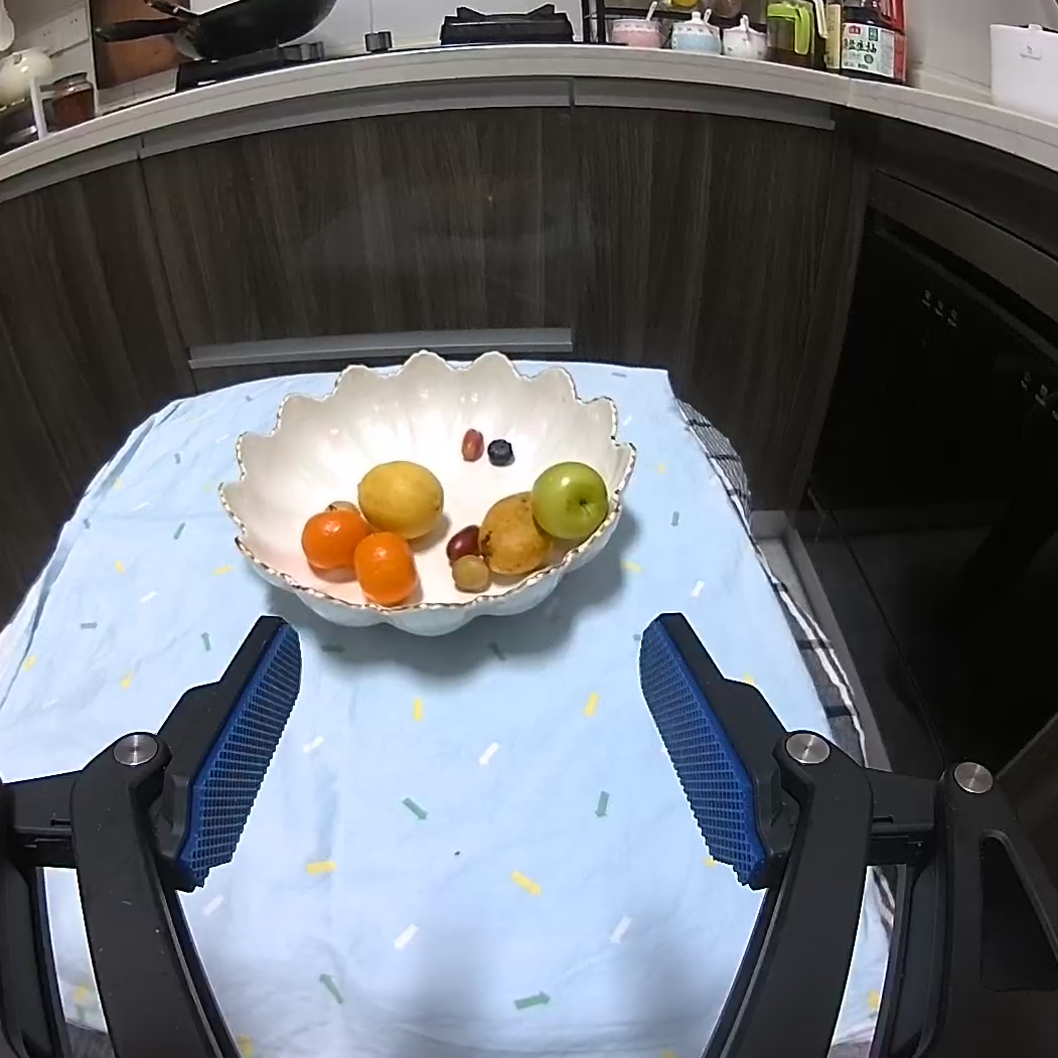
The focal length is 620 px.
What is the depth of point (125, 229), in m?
0.759
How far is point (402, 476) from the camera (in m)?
0.410
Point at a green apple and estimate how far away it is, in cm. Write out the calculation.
Pixel: (569, 495)
Endpoints: (542, 528), (597, 472)
Span in the image = sqrt((597 - 542)**2 + (528 - 472)**2) = 78 px
True span ~ 4.7 cm
Depth = focal length * true span / span in the image = 620 * 4.7 / 78 = 37.4 cm
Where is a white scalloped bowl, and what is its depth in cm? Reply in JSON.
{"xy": [412, 414], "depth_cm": 52.4}
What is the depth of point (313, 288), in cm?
81.3
